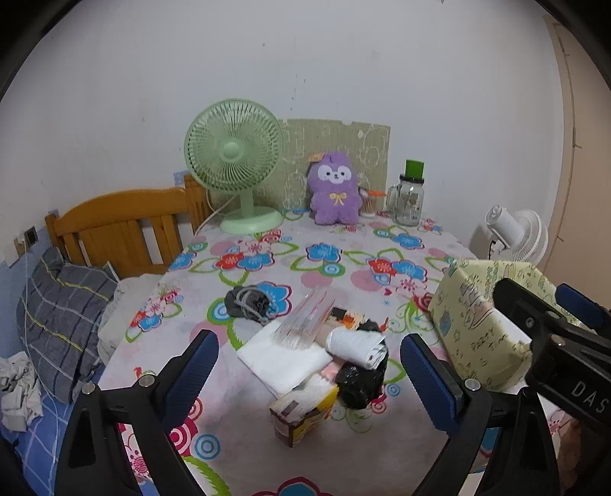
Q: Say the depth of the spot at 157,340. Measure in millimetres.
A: approx. 266 millimetres
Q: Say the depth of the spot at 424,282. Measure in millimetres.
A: approx. 386 millimetres
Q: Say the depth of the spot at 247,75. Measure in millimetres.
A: approx. 494 millimetres
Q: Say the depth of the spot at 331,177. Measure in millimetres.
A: approx. 587 millimetres
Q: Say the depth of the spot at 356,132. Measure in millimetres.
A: approx. 612 millimetres
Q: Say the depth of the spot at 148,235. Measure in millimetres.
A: approx. 714 millimetres
